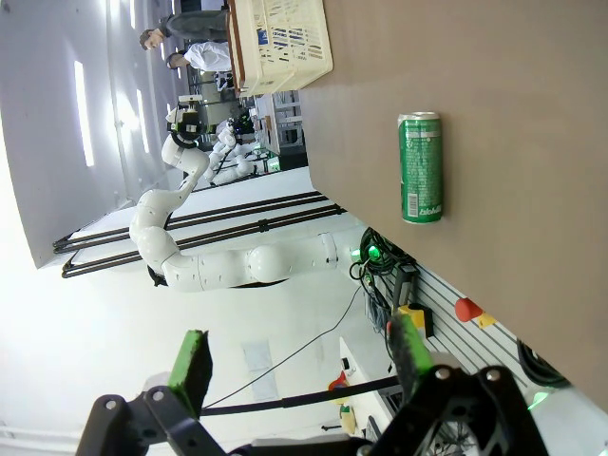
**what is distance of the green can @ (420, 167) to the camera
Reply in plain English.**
Somewhere near 1.3 feet.

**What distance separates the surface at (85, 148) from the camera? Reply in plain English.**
Close to 8.7 feet.

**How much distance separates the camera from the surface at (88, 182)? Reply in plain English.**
Somewhere near 8.8 feet.

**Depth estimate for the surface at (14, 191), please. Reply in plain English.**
It's about 5.2 feet away.

